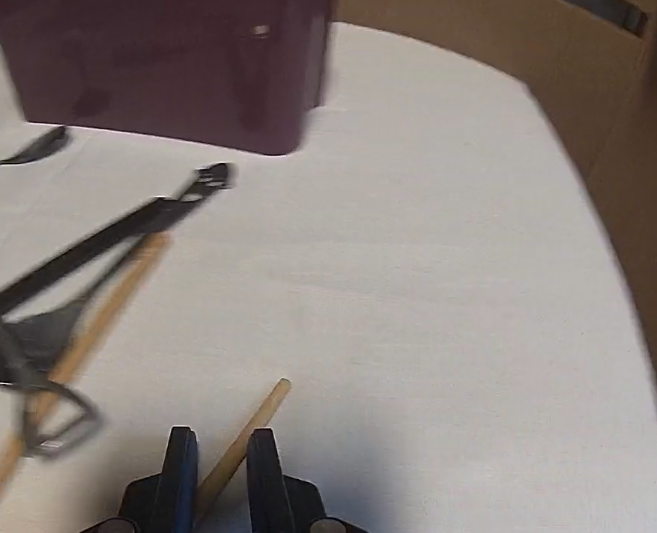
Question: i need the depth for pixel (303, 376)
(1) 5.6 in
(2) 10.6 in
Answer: (1)

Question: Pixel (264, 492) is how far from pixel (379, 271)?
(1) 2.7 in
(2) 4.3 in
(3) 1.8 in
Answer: (2)

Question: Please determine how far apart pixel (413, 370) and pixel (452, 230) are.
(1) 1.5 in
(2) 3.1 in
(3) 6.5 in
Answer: (2)

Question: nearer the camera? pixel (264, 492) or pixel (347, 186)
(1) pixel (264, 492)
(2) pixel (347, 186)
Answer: (1)

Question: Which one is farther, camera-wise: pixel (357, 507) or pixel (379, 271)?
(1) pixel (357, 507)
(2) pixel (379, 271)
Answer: (2)

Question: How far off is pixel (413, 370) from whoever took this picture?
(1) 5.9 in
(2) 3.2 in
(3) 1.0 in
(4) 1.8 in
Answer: (1)

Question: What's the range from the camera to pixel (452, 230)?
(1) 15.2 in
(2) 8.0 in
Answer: (2)

